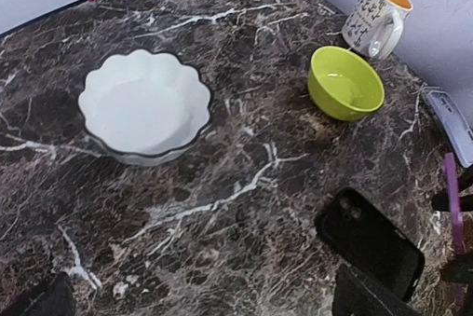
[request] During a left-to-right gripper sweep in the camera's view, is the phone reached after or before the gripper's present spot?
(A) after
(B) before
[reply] A
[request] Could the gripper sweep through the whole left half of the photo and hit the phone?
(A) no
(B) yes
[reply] A
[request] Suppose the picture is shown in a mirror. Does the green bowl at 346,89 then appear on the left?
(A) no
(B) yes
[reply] B
